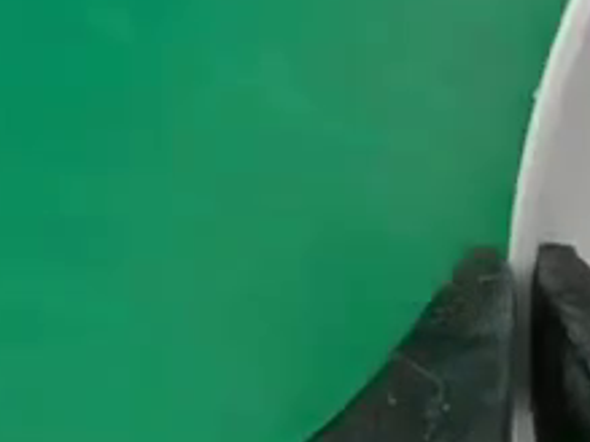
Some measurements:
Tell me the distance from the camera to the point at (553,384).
about 8.2 cm

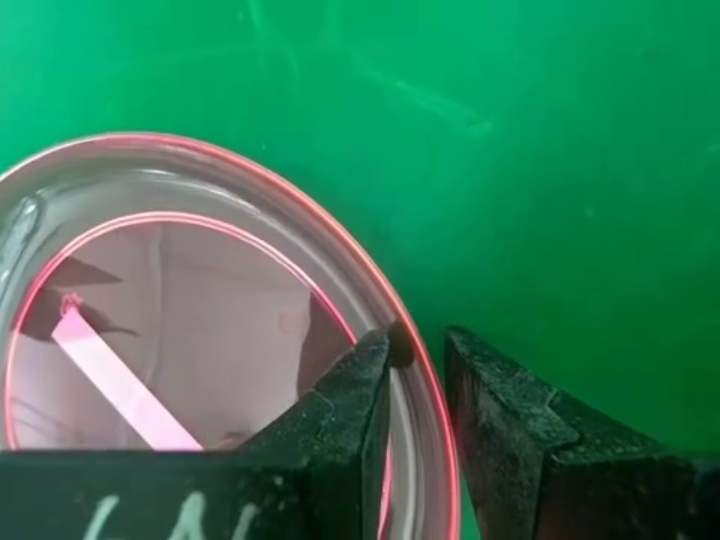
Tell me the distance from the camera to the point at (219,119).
about 12.5 cm

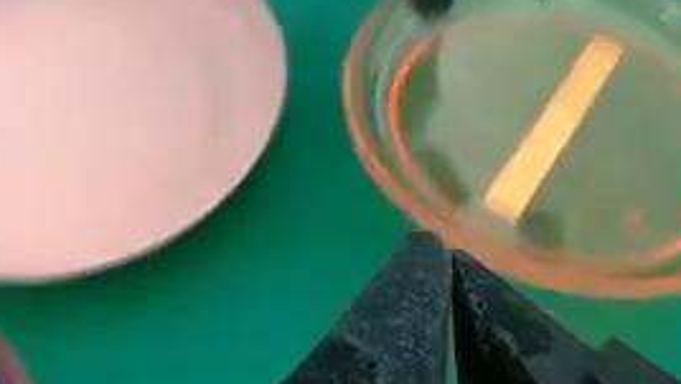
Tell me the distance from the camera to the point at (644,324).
about 31.8 cm

